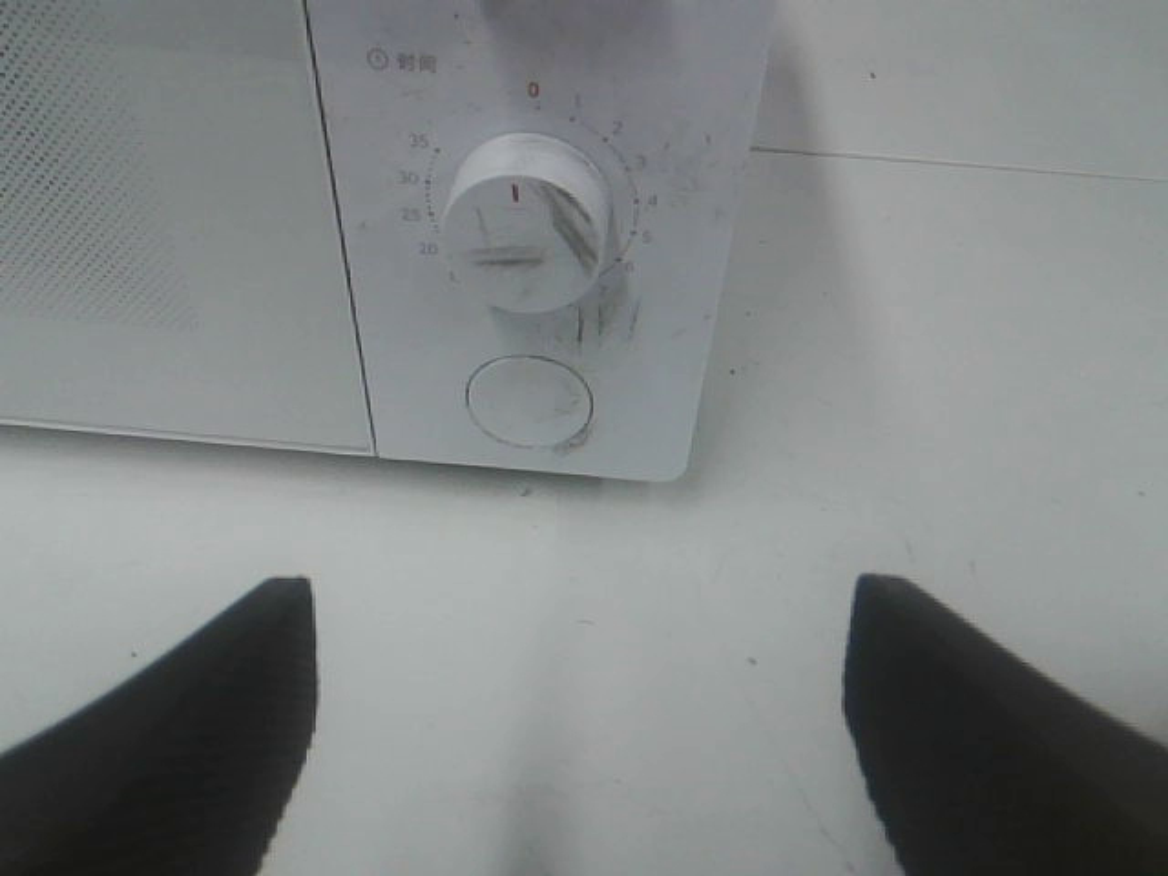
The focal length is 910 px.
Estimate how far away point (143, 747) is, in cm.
7.7
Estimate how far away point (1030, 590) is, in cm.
27.5
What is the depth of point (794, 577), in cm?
27.3
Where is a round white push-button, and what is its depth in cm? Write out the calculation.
Location: (531, 404)
Opposite edges: (468, 402), (592, 402)
Apparent size = 592 − 468 = 124 px
Real size ≈ 3.5 cm
Distance from the camera = focal length × real size / apparent size = 910 × 3.5 / 124 = 25.7 cm
